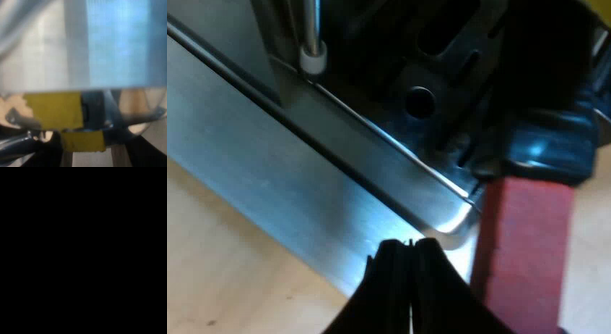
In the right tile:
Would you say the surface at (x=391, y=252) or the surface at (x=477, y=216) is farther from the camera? The surface at (x=477, y=216).
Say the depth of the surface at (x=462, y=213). 0.246 m.
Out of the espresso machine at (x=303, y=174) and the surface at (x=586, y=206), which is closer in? The espresso machine at (x=303, y=174).
